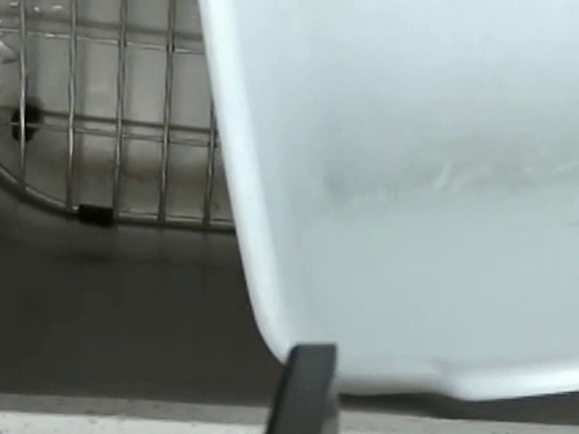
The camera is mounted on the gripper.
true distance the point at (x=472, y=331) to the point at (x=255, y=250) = 11.5 cm
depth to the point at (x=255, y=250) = 44.4 cm
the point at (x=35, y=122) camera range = 62.3 cm
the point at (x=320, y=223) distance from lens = 59.2 cm
